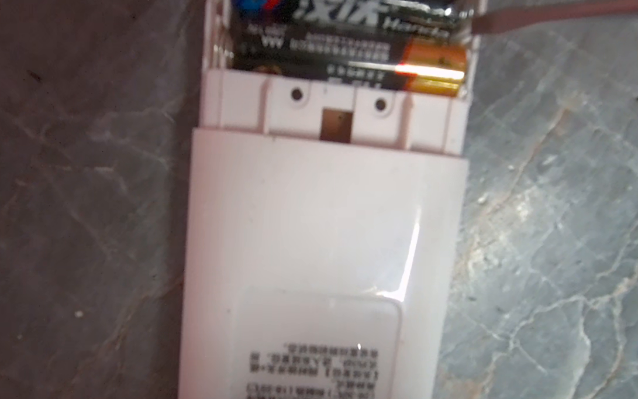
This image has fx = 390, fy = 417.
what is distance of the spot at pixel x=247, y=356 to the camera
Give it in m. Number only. 0.074
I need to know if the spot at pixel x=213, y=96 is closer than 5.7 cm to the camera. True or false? False
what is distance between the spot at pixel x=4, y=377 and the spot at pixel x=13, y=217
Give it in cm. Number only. 3.7
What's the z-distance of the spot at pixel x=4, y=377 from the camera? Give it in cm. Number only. 8.8
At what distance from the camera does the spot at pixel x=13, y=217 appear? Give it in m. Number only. 0.085
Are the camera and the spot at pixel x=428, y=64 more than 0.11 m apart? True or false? False
